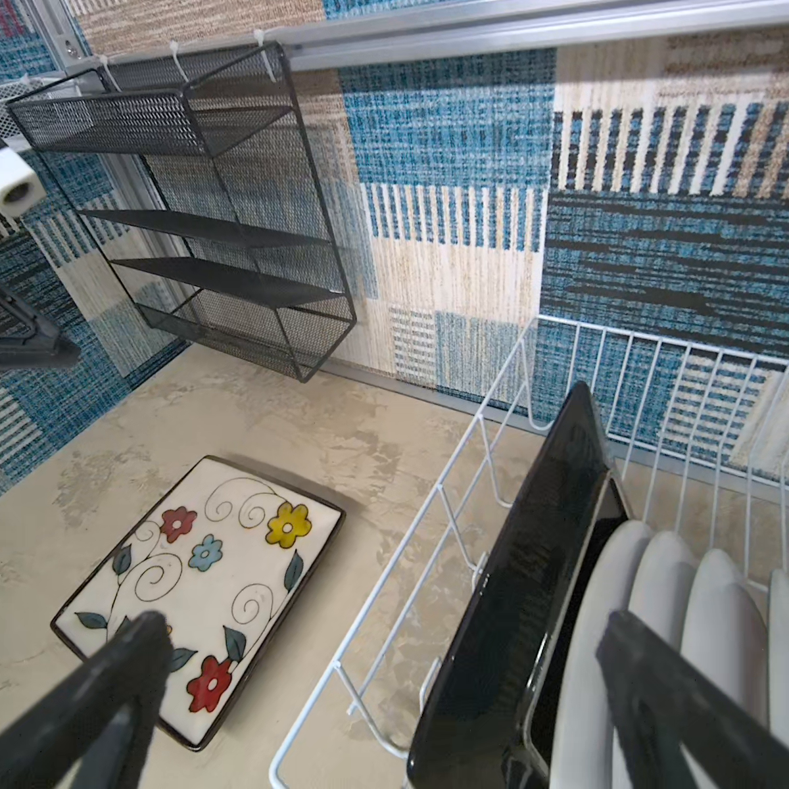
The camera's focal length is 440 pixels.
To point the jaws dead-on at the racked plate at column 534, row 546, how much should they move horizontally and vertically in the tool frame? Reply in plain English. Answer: Move the gripper 2.7 inches right and 2.7 inches down.
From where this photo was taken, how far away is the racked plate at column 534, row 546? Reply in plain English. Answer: Roughly 8.4 inches.
